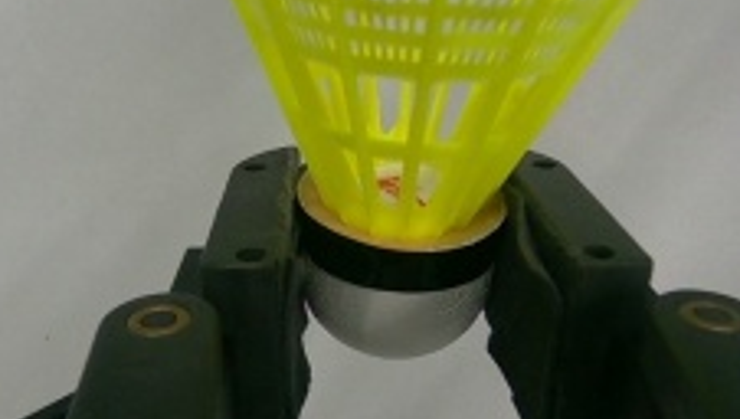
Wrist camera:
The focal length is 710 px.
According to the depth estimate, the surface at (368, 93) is 3 inches from the camera.
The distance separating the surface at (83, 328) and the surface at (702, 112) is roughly 6 inches.
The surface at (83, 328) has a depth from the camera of 6 inches.
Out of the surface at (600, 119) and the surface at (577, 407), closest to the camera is the surface at (577, 407).
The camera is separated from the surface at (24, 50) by 6 inches.
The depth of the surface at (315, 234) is 4 inches.
